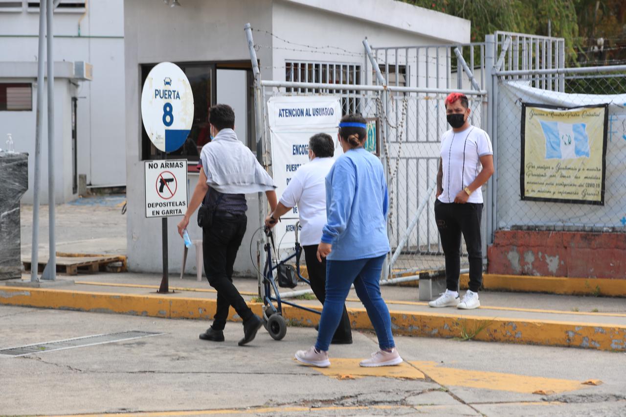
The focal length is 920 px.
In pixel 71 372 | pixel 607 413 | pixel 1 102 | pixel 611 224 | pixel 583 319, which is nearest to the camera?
pixel 607 413

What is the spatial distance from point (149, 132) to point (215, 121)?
2.09 meters

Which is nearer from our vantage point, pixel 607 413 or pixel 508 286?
pixel 607 413

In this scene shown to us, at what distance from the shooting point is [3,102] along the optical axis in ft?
77.0

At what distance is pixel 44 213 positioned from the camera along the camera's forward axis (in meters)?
20.9

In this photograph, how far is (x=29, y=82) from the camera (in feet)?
76.3

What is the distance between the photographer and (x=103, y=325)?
28.7 ft

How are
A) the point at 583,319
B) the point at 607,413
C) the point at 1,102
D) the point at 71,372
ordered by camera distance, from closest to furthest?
the point at 607,413, the point at 71,372, the point at 583,319, the point at 1,102

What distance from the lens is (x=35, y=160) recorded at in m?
10.3

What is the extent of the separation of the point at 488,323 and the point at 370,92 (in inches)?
179

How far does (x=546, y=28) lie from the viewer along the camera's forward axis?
22625 millimetres

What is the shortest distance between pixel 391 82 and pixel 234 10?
8.95ft

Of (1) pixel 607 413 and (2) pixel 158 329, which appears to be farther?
(2) pixel 158 329

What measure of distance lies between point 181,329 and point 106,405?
9.35 ft

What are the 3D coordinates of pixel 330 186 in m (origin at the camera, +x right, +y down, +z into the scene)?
(0.12, -0.16, 6.48)

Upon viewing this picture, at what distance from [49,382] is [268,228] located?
2.13 metres

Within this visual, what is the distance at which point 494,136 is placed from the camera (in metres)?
10.3

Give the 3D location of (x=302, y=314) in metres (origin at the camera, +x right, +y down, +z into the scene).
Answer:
(-0.10, 0.97, 8.50)

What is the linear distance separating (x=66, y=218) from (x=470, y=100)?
1170cm

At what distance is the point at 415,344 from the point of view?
7668mm

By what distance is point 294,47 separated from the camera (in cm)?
1106

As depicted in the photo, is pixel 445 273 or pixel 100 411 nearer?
pixel 100 411

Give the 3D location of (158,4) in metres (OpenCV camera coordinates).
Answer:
(-1.93, -2.55, 11.55)
